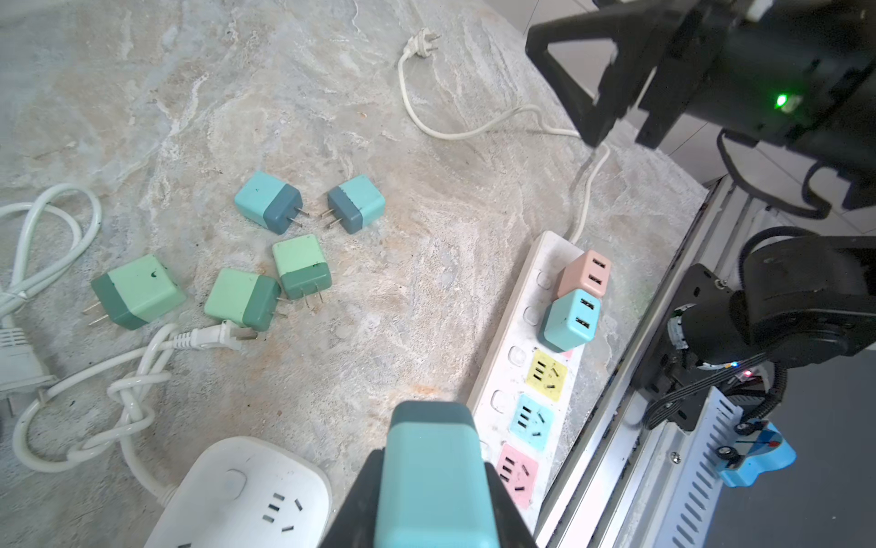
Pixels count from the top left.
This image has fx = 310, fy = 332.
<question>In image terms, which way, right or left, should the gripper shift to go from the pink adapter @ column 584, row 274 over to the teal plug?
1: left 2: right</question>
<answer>1: left</answer>
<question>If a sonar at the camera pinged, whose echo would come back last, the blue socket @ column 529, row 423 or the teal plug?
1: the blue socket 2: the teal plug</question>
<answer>1: the blue socket</answer>
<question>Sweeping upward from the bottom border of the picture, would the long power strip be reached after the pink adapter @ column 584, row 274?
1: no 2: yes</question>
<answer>1: no</answer>
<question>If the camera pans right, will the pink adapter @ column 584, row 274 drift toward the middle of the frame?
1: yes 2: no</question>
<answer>1: yes</answer>
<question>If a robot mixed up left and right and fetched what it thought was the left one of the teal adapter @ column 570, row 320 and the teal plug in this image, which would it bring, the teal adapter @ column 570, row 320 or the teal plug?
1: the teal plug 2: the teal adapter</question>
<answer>2: the teal adapter</answer>
